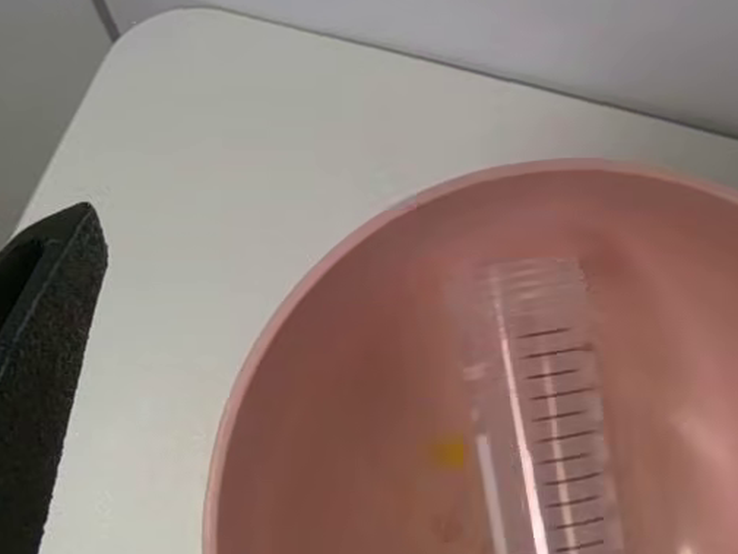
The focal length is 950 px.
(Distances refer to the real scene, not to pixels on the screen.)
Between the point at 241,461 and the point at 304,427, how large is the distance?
2.7cm

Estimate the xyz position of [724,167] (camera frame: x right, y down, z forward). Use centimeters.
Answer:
(10.9, -3.4, 28.5)

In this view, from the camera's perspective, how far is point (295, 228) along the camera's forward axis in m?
0.28

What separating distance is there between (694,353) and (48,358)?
0.558 feet

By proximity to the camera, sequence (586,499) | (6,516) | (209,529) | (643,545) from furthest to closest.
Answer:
(643,545) > (586,499) > (209,529) > (6,516)

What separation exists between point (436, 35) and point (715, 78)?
83 mm

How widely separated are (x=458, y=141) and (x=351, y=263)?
10.3 cm

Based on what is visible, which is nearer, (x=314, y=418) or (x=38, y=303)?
(x=38, y=303)

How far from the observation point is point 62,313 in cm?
10.7

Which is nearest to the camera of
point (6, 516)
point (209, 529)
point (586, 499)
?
point (6, 516)

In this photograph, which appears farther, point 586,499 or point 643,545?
point 643,545

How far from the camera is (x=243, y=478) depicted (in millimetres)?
186

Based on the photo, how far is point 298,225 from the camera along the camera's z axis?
28.1 centimetres

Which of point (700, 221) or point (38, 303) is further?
point (700, 221)

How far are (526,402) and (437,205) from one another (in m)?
0.05

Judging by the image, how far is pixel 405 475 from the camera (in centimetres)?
24.0

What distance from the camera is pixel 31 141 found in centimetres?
46.4

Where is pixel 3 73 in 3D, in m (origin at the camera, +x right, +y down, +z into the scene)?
(-0.153, -0.086, 0.401)

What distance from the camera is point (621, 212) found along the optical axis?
0.21 meters

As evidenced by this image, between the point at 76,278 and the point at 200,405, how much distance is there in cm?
15.6

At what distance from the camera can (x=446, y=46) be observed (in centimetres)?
29.1

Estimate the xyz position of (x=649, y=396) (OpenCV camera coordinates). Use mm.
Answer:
(72, 31, 238)

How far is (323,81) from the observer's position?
299 millimetres
